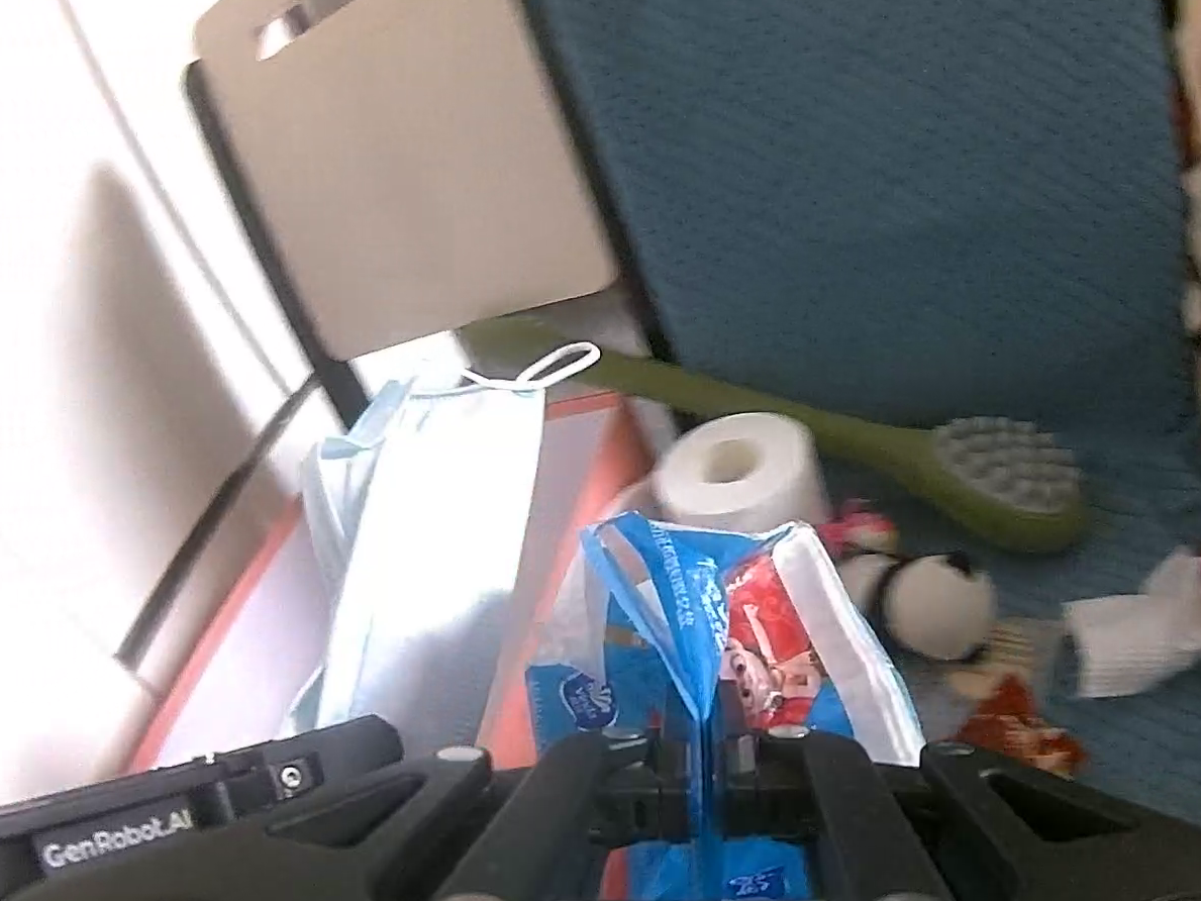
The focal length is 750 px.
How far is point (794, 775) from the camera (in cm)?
9.5
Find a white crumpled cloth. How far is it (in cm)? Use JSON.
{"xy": [1167, 647], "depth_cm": 32.4}
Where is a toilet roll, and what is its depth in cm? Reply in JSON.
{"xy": [744, 471], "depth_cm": 44.2}
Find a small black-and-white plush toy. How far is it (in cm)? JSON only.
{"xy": [934, 602], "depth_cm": 36.8}
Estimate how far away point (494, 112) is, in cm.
42.6
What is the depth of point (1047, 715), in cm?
35.0
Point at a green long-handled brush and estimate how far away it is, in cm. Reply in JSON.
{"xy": [985, 481], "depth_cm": 41.3}
